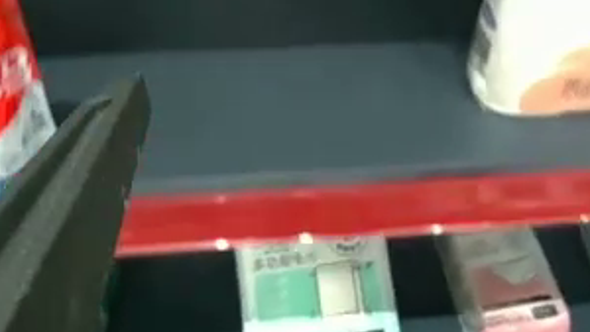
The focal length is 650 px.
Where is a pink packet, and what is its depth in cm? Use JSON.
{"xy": [506, 295], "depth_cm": 78.3}
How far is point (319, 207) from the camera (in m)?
0.438
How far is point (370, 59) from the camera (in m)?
0.522
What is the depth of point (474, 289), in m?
0.787
